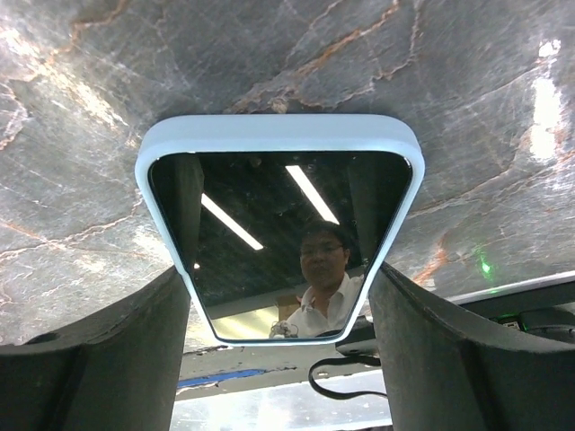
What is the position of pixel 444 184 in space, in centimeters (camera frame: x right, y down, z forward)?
(5.1, -1.0, 11.4)

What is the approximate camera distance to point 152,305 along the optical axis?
9.8 centimetres

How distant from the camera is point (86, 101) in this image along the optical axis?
83mm

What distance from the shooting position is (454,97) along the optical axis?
0.087 metres

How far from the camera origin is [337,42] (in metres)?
0.074

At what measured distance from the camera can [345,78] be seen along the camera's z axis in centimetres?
8.1

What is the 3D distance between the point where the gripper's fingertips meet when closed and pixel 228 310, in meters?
0.033

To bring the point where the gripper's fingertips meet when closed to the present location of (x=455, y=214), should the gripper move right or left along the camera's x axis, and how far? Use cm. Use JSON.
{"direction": "right", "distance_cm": 6.4}

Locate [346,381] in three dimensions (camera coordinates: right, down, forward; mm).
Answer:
(55, 150, 318)

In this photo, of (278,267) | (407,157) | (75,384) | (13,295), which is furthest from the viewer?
(13,295)

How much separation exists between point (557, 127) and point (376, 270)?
0.070 meters

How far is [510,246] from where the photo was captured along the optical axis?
14.9cm

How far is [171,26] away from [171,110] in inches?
0.82

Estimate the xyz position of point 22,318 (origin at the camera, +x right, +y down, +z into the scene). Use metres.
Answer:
(-0.142, 0.055, 0.187)

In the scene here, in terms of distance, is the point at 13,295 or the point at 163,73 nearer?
the point at 163,73

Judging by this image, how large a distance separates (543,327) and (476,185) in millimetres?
116

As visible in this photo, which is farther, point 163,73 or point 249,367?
point 249,367

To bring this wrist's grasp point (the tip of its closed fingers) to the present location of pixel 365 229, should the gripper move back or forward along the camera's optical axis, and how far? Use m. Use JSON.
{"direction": "back", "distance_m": 0.035}

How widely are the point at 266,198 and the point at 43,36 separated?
0.062m

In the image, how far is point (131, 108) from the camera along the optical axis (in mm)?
85

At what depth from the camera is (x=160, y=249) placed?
0.451 ft

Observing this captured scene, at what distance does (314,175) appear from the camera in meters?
0.094

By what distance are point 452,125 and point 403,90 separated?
0.020 m

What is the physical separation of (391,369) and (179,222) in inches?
3.27

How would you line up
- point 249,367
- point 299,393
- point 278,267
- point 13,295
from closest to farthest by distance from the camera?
1. point 278,267
2. point 13,295
3. point 249,367
4. point 299,393

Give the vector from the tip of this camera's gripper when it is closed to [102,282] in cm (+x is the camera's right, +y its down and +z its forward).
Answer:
(-8.1, 0.9, 0.8)

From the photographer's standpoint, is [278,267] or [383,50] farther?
[278,267]
